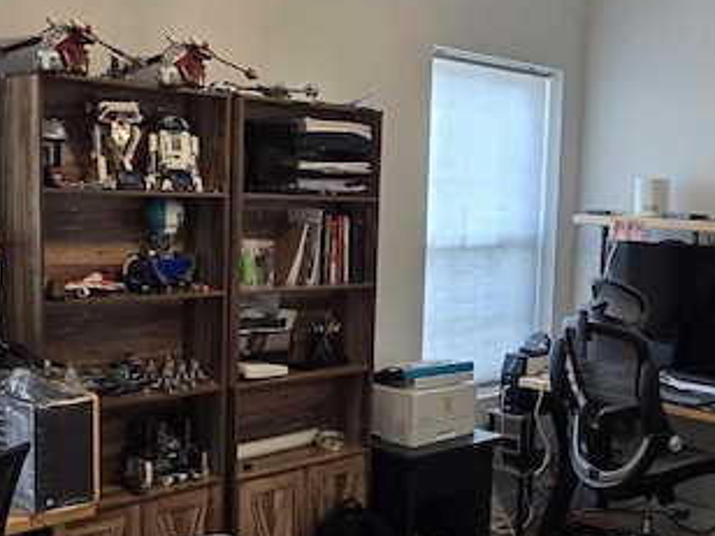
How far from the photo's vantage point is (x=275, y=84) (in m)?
3.46

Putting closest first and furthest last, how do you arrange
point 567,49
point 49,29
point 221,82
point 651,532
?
1. point 49,29
2. point 221,82
3. point 651,532
4. point 567,49

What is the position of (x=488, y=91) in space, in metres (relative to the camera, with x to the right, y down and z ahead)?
(0.58, -0.78, 4.37)

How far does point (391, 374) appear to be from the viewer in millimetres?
3648

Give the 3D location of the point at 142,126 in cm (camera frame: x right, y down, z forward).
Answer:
(-64, -42, 303)

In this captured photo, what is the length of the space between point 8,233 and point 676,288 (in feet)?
8.58

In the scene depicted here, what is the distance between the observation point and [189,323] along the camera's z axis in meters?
3.26

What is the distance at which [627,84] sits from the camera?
14.9 feet

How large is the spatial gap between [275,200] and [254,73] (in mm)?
480

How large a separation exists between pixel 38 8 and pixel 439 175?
5.88 ft

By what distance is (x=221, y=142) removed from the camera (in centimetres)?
309

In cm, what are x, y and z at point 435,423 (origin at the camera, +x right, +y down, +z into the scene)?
(29, 57, 362)

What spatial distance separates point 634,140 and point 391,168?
1.32 metres

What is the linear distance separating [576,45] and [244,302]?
7.28 ft

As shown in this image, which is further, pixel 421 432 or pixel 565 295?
pixel 565 295

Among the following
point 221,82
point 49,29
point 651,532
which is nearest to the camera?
point 49,29

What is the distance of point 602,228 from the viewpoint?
460 cm

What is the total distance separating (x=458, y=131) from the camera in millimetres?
4248

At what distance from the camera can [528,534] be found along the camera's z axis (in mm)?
4343

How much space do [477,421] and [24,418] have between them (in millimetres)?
2030

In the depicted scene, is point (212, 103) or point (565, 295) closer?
point (212, 103)

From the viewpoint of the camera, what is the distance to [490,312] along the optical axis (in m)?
4.50
